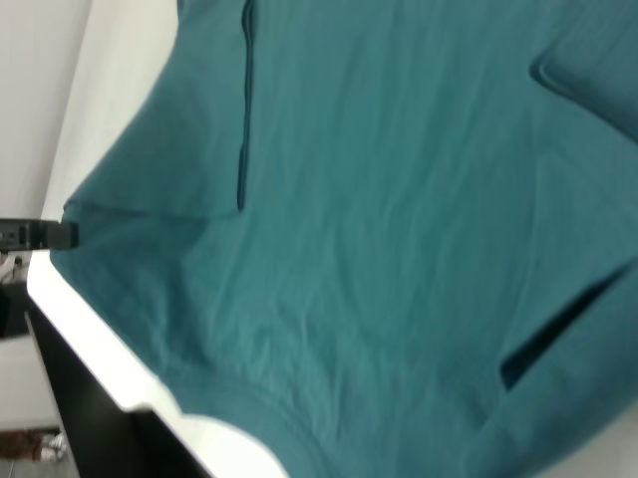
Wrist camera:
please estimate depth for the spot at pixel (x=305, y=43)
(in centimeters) 39.0 centimeters.
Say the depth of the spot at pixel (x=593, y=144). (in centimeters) 24.3 centimeters.
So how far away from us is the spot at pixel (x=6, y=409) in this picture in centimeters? 101.5 centimeters.
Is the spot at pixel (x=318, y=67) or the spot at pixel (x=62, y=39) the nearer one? The spot at pixel (x=318, y=67).
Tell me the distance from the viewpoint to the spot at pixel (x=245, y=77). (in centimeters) 43.3 centimeters.
